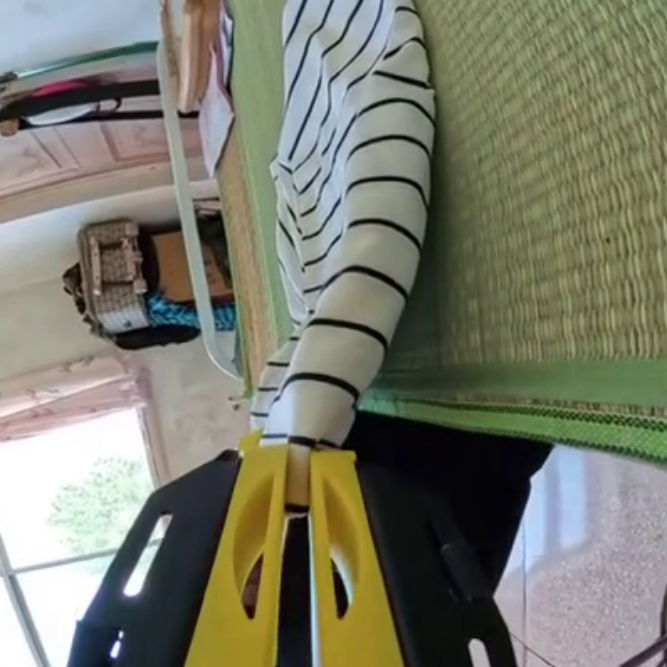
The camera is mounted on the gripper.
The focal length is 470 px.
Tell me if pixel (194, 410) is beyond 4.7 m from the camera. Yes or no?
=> no
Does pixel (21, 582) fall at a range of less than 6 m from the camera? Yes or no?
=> yes
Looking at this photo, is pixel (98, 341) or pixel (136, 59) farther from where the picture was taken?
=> pixel (98, 341)
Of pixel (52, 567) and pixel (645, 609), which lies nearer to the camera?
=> pixel (645, 609)
